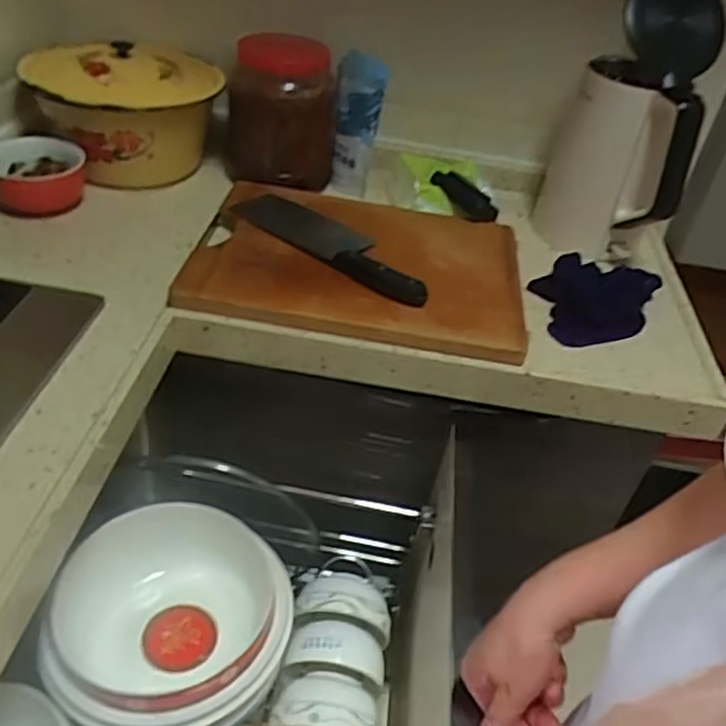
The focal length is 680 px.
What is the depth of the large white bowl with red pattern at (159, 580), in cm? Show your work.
Edges: (47, 611), (273, 611)
Real size ≈ 21.6 cm
Apparent size = 273 − 47 = 226 px
Distance from the camera = focal length × real size / apparent size = 680 × 21.6 / 226 = 65.0 cm
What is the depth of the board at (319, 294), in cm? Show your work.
Edges: (174, 278), (527, 337)
Real size ≈ 39.2 cm
Apparent size = √((527 − 174)² + (337 − 278)²) = 358 px
Distance from the camera = focal length × real size / apparent size = 680 × 39.2 / 358 = 74.5 cm
